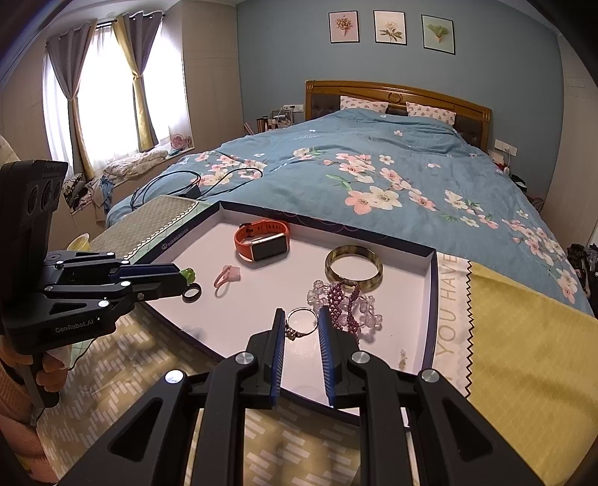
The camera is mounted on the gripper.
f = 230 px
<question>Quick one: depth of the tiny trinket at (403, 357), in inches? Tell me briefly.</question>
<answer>The tiny trinket at (403, 357) sits 6.4 inches from the camera.</answer>
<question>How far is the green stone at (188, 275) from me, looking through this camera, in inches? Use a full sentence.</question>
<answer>The distance from the camera to the green stone at (188, 275) is 6.5 inches.</answer>
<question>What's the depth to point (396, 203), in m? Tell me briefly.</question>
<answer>Along the camera's viewing axis, point (396, 203) is 0.499 metres out.</answer>
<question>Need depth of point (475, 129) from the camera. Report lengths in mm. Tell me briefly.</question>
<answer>The distance between the lens and point (475, 129) is 1294 millimetres.</answer>
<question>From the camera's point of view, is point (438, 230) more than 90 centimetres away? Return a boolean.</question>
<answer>false</answer>
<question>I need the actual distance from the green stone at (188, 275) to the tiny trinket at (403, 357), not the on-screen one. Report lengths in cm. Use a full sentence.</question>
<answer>The real-world distance between the green stone at (188, 275) and the tiny trinket at (403, 357) is approximately 18.5 centimetres.</answer>
